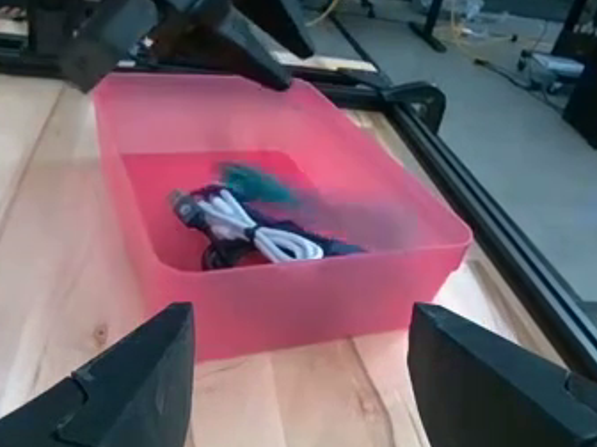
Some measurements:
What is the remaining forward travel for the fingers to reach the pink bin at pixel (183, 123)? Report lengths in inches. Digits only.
15.9

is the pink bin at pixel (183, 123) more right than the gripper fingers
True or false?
False

